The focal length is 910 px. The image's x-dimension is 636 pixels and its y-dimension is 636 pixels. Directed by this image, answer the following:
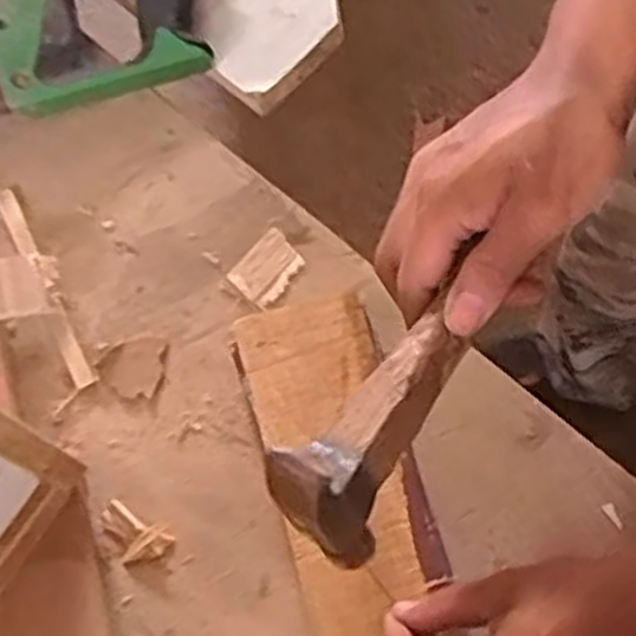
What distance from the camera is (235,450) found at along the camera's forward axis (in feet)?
1.688

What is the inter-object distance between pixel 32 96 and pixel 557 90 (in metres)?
0.336

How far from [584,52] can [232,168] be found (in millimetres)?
256

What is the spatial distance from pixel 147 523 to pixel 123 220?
0.186 metres

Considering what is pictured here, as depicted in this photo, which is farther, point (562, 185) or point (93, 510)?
point (93, 510)

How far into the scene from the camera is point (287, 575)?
48.5 centimetres

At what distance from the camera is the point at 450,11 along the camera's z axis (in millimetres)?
1691

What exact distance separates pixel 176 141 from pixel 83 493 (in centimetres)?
22.1

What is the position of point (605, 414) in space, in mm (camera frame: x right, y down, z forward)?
(402, 135, 1222)

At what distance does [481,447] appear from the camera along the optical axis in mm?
488

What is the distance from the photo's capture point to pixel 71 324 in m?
0.556

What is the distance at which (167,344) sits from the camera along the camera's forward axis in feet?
1.779

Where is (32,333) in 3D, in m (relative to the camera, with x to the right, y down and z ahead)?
(-0.162, 0.011, 0.558)

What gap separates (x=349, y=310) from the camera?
0.512 meters

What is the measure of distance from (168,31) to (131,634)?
13.96 inches

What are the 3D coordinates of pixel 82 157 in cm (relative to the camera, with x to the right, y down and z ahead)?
(-14.1, -9.6, 59.7)

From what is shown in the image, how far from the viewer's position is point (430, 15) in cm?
167.8

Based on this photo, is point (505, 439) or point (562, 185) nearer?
point (562, 185)

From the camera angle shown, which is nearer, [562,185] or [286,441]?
[562,185]

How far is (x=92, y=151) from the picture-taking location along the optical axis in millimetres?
597

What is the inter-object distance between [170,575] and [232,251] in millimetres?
188
